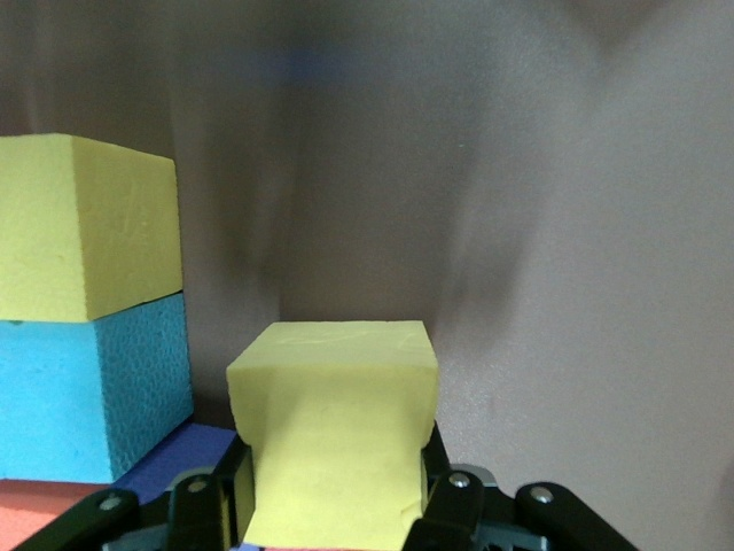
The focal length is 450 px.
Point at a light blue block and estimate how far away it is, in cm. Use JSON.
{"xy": [95, 390], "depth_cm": 14.8}
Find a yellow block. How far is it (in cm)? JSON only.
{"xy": [90, 249], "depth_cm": 14.2}
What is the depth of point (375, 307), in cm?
19.4
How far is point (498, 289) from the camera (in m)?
0.189
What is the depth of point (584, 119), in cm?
17.6
